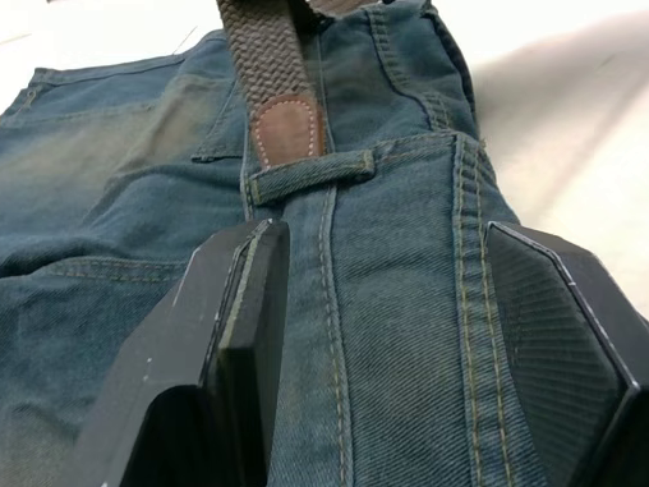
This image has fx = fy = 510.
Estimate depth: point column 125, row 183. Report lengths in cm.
28.1 centimetres
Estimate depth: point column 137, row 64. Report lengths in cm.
41.2 centimetres
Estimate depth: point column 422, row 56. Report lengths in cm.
28.2 centimetres
